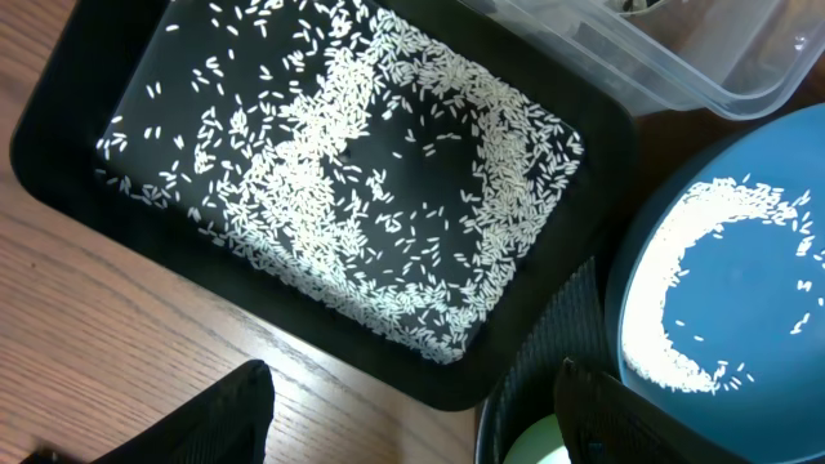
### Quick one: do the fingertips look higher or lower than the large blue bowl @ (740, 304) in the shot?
lower

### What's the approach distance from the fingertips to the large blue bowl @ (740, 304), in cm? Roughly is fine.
15

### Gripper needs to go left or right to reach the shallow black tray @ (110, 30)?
left

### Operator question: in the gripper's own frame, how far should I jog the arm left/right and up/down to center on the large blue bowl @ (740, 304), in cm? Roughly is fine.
right: 21; down: 8

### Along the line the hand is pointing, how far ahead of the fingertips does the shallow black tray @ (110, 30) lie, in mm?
166

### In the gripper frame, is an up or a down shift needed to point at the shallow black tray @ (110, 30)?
up

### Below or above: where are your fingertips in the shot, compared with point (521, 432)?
above

